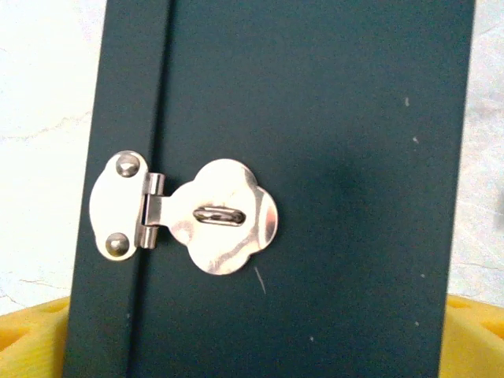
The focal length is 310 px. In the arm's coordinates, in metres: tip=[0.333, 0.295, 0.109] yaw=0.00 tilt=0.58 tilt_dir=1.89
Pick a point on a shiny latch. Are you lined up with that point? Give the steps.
Shiny latch: pixel (219, 214)
Going straight down, the gripper lands at: (253, 306)
Gap right in the picture ≈ 0.001 m
Gap up in the picture ≈ 0.027 m
Picture right, in the arm's axes = (cos(yaw), sin(yaw)) = (cos(0.00), sin(0.00)) = (1.000, 0.000)
Picture up, in the arm's axes = (-sin(yaw), cos(yaw)) = (0.000, 1.000)
Move = gap right × picture right + gap up × picture up = 0.001 × (1.000, 0.000) + 0.027 × (0.000, 1.000) = (0.001, 0.027) m
Goal = tip + move = (0.333, 0.295) + (0.001, 0.027) = (0.334, 0.322) m
Distance to move = √(0.001² + 0.027²) = 0.027 m
Lined up (within 0.02 m)? 0.027 ≥ 0.02, so no
